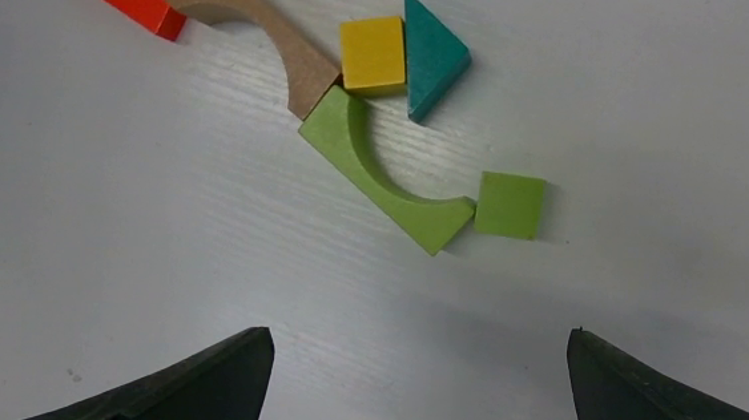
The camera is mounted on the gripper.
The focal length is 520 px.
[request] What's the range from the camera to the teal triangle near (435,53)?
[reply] About 196 mm
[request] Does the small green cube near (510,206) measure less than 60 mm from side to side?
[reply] Yes
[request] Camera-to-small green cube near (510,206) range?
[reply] About 203 mm
